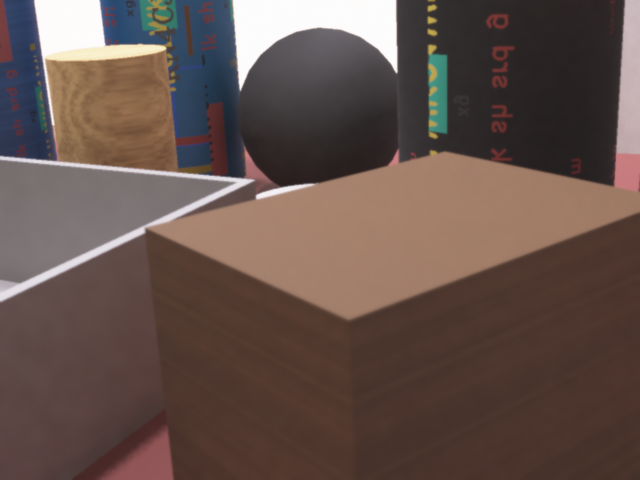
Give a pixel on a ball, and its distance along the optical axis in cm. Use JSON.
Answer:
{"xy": [319, 108], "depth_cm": 32.6}

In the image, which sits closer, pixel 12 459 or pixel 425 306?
pixel 425 306

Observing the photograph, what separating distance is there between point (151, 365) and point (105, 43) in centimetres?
19.7

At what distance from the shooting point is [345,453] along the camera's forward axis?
12.3 cm

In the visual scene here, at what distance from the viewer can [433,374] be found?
127 millimetres

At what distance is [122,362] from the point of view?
0.191 meters

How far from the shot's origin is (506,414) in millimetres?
140

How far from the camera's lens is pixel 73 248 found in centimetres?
26.5

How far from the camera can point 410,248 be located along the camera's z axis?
0.457ft

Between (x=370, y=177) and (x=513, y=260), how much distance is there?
53mm

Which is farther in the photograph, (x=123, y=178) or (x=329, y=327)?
(x=123, y=178)

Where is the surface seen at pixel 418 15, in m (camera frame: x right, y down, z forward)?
(0.028, -0.063, 0.253)

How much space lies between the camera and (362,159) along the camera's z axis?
337 millimetres

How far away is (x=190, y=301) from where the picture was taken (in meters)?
0.149

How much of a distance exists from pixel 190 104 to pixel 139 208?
114 millimetres

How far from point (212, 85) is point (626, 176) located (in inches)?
6.83

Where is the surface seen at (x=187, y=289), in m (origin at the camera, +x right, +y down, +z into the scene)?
(-0.022, 0.008, 0.149)

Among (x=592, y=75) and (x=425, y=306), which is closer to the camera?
(x=425, y=306)
